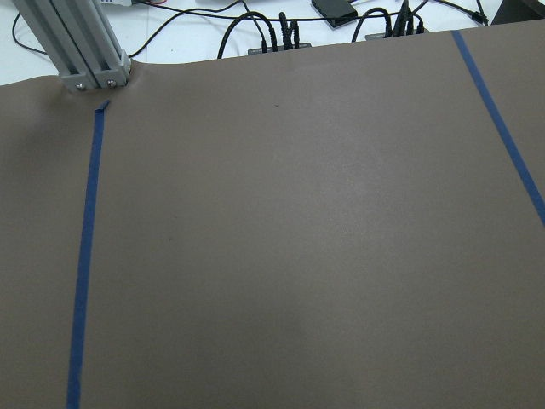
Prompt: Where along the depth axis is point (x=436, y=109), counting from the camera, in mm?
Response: 400

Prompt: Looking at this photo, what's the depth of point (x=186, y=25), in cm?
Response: 63

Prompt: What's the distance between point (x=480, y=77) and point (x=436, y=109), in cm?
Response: 7

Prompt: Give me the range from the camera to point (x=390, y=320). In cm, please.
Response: 30

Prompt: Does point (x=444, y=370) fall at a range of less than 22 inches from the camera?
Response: yes

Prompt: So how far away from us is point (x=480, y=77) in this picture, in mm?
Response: 418

